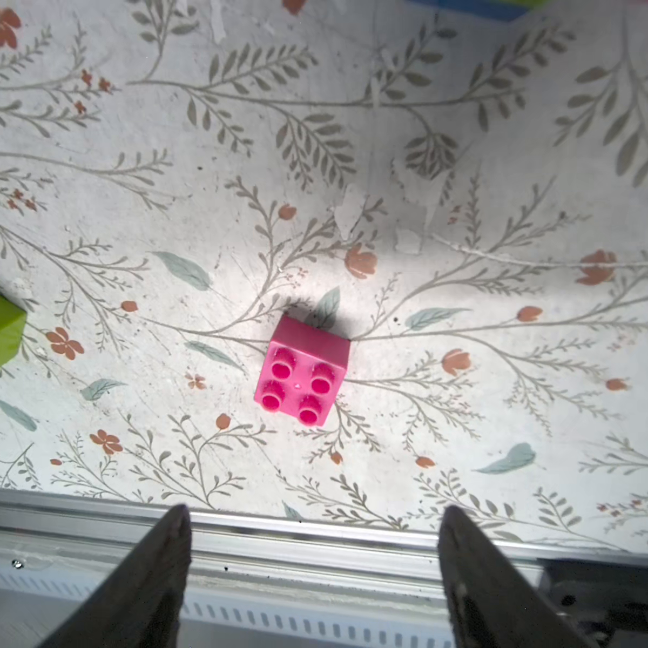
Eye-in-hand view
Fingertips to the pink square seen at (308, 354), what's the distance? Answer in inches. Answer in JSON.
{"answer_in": 2.3}
